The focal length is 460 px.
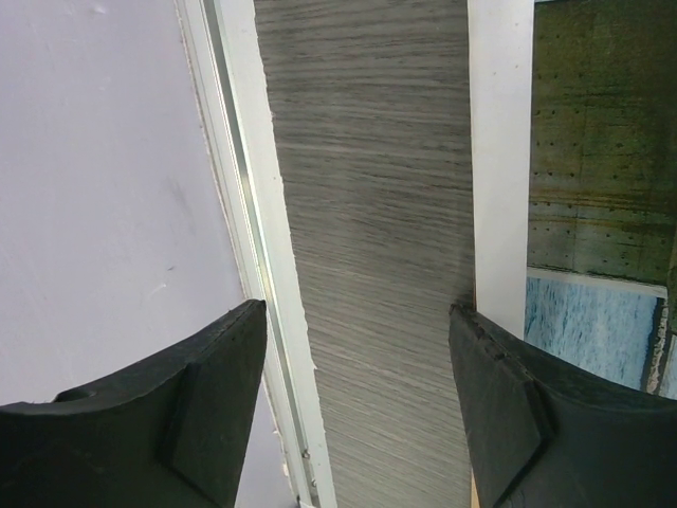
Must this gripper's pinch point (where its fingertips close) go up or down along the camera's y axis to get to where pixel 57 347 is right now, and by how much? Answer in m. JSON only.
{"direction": "down", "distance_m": 0.022}

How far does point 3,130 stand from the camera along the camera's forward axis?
0.174 meters

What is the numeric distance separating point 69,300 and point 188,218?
0.070m

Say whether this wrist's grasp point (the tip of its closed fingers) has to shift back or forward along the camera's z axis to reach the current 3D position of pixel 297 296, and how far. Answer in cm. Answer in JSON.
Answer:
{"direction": "forward", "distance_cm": 4.6}

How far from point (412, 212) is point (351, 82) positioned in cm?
4.2

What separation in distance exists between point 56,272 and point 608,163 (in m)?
0.209

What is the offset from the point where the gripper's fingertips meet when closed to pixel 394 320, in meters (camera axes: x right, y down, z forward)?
(0.014, 0.005, 0.017)

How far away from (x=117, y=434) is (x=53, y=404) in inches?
0.56

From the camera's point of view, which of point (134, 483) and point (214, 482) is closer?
point (134, 483)

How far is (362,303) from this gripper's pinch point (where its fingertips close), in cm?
2.2

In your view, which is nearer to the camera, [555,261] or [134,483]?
[134,483]

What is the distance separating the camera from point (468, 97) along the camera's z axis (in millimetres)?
115

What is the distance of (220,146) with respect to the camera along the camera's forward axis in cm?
20.3

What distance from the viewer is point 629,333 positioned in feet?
0.388

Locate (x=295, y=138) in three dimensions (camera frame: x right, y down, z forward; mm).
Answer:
(-14, -38, 153)

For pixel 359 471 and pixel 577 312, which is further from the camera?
pixel 359 471

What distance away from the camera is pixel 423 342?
0.163m

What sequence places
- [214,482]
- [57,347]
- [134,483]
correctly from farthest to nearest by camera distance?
[57,347]
[214,482]
[134,483]

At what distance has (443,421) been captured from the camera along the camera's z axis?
0.176 m

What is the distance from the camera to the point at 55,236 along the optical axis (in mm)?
197

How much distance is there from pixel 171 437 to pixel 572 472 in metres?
0.064

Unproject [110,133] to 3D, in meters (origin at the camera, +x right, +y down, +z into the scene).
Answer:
(-0.100, -0.053, 0.207)

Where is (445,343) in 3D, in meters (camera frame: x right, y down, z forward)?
(0.038, 0.031, 0.157)

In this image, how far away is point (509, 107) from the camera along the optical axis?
10.6cm

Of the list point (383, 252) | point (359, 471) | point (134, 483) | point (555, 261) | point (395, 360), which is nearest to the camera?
point (134, 483)

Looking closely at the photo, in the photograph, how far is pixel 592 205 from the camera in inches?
4.33

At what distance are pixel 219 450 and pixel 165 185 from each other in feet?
0.533
